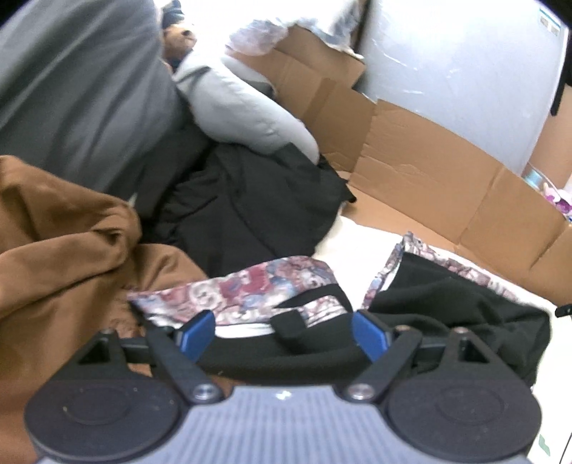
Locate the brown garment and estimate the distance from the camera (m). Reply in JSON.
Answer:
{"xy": [64, 257], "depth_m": 0.176}

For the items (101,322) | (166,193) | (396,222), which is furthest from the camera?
(396,222)

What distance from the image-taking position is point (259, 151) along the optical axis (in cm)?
34.0

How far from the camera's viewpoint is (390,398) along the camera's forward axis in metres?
0.054

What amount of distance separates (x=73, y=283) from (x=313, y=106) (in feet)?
1.677

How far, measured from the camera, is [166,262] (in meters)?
0.293

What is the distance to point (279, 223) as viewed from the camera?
0.324 meters

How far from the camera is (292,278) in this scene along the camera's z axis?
0.273 meters

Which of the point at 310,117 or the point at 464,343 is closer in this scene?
the point at 464,343

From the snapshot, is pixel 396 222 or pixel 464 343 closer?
pixel 464 343

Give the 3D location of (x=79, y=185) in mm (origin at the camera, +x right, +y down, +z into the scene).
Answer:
(-239, -79, 233)

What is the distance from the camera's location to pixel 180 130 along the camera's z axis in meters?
0.322

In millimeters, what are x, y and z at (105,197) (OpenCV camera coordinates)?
(-202, -63, 245)

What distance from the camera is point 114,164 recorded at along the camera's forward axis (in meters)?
0.261

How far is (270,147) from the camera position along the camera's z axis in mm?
334

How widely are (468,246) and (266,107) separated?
513 mm

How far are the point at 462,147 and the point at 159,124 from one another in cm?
52.8

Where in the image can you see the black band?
(286, 353)

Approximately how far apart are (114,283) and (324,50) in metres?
0.506
